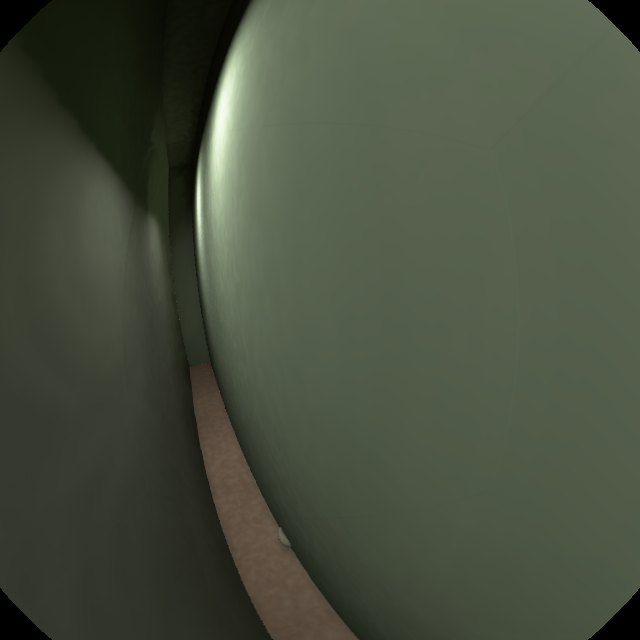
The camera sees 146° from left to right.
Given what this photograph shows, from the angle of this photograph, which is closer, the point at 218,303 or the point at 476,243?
the point at 476,243

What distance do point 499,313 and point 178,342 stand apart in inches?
98.63

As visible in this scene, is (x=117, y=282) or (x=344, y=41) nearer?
(x=344, y=41)

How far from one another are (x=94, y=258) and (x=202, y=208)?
84.8 cm

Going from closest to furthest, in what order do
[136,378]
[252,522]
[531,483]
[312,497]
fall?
[531,483] < [312,497] < [136,378] < [252,522]

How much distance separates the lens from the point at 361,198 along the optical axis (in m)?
0.129

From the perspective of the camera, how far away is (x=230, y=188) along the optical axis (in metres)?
0.427

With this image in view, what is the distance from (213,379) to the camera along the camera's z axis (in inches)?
105.69

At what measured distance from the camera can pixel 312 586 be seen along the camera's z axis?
0.666m

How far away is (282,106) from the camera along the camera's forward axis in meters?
0.187

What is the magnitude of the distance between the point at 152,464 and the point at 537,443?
0.700m

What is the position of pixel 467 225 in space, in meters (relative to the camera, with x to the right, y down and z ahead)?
(0.056, -0.036, 0.080)

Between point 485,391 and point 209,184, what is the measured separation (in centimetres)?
95.4

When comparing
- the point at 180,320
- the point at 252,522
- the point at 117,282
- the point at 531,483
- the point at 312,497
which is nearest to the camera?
the point at 531,483

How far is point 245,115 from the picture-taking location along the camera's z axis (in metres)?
0.296

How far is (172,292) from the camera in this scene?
234.3 centimetres

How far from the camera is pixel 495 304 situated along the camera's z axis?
7.6cm

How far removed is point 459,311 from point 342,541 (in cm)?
35.2

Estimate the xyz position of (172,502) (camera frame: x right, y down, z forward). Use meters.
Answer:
(-0.392, 0.486, 0.463)

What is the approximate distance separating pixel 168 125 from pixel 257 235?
225.0cm

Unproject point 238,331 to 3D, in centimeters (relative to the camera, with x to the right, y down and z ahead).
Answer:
(-18.4, 2.6, 54.7)

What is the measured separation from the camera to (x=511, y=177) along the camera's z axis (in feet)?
0.191

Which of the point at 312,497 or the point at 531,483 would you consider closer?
the point at 531,483
